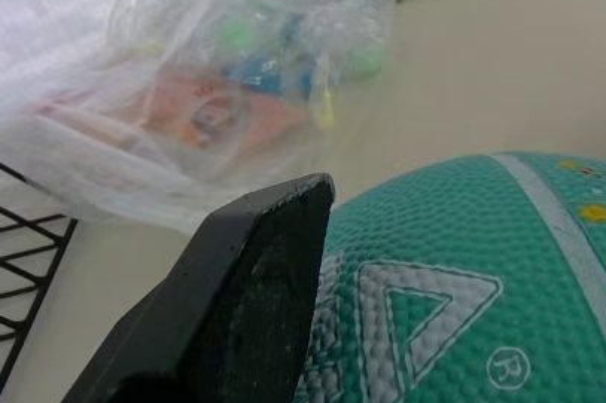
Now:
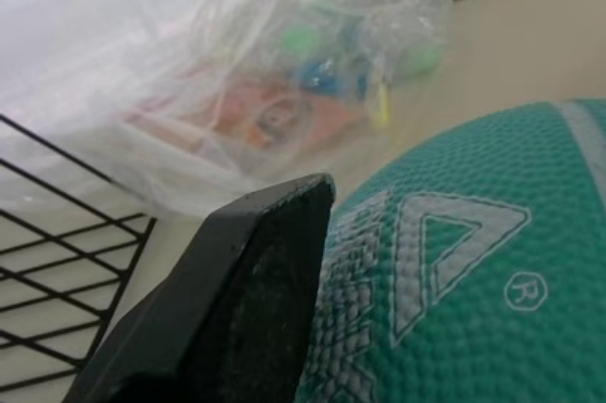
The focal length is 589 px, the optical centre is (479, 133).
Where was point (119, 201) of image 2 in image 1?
[34, 201]
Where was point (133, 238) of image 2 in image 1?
[50, 242]
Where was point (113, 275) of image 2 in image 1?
[29, 283]
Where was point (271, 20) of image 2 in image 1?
[204, 12]
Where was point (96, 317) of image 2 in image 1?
[10, 329]
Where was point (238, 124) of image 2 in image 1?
[171, 121]
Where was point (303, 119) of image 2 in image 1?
[243, 119]
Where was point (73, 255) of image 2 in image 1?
out of view
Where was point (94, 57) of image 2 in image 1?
out of view
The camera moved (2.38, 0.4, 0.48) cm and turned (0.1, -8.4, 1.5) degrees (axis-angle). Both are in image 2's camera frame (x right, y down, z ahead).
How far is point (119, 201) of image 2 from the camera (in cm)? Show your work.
Same point in image 1: (34, 201)
Lens distortion: too large to triangulate
Estimated depth ≈ 41.6 cm
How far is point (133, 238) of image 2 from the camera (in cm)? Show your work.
Same point in image 1: (50, 242)
Lens distortion: too large to triangulate
Estimated depth ≈ 38.3 cm
